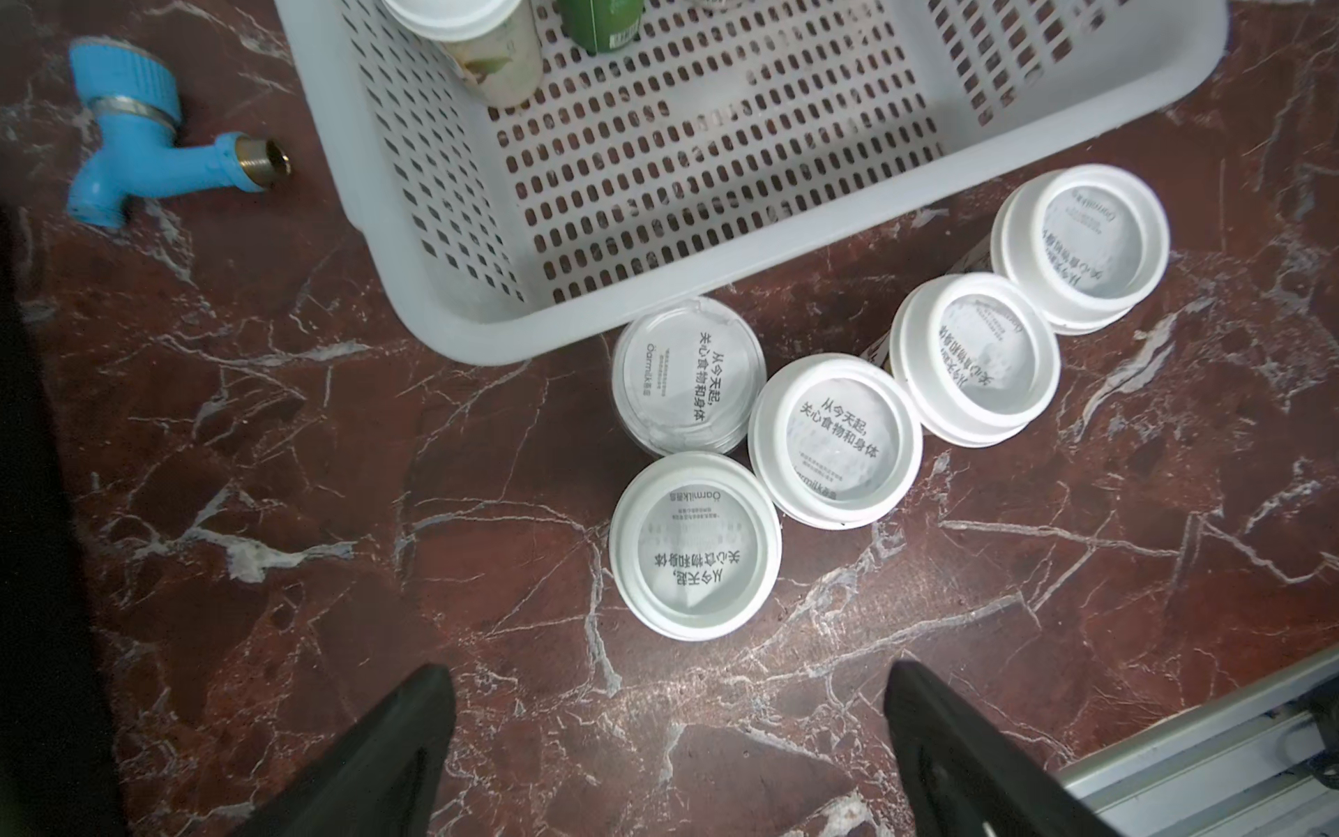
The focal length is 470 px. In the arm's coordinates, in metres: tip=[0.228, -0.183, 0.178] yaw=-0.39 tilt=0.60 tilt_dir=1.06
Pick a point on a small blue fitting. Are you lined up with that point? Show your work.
Small blue fitting: at (123, 79)
Where the gripper would land if lowered straight down: (649, 582)
Offset right in the picture ≈ -0.266 m
Offset up in the picture ≈ 0.230 m
Picture right, in the arm's axes = (cos(yaw), sin(yaw)) = (cos(-0.39), sin(-0.39)) = (0.925, -0.380)
Picture up, in the arm's axes = (-sin(yaw), cos(yaw)) = (0.380, 0.925)
Move = offset right × picture right + offset up × picture up = -0.266 × (0.925, -0.380) + 0.230 × (0.380, 0.925) = (-0.159, 0.314) m
Target = tip + move = (0.228, -0.183) + (-0.159, 0.314) = (0.069, 0.131) m
Distance to move = √((-0.159)² + 0.314²) = 0.352 m
Lined up (within 0.02 m)? 0.352 ≥ 0.02, so no
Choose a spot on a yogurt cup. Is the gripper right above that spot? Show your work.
Yogurt cup: at (694, 530)
Where the gripper would land if lowered straight down: (649, 582)
Offset right in the picture ≈ 0.020 m
Offset up in the picture ≈ 0.018 m
Picture right, in the arm's axes = (cos(yaw), sin(yaw)) = (cos(-0.39), sin(-0.39)) = (0.925, -0.380)
Picture up, in the arm's axes = (-sin(yaw), cos(yaw)) = (0.380, 0.925)
Move = offset right × picture right + offset up × picture up = 0.020 × (0.925, -0.380) + 0.018 × (0.380, 0.925) = (0.025, 0.009) m
Target = tip + move = (0.228, -0.183) + (0.025, 0.009) = (0.253, -0.174) m
Distance to move = √(0.025² + 0.009²) = 0.027 m
Lined up (within 0.02 m)? 0.027 ≥ 0.02, so no
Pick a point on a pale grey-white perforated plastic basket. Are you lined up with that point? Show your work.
Pale grey-white perforated plastic basket: at (774, 123)
Where the gripper would land if lowered straight down: (649, 582)
Offset right in the picture ≈ 0.079 m
Offset up in the picture ≈ 0.237 m
Picture right, in the arm's axes = (cos(yaw), sin(yaw)) = (cos(-0.39), sin(-0.39)) = (0.925, -0.380)
Picture up, in the arm's axes = (-sin(yaw), cos(yaw)) = (0.380, 0.925)
Move = offset right × picture right + offset up × picture up = 0.079 × (0.925, -0.380) + 0.237 × (0.380, 0.925) = (0.163, 0.189) m
Target = tip + move = (0.228, -0.183) + (0.163, 0.189) = (0.391, 0.006) m
Distance to move = √(0.163² + 0.189²) = 0.250 m
Lined up (within 0.02 m)? 0.250 ≥ 0.02, so no
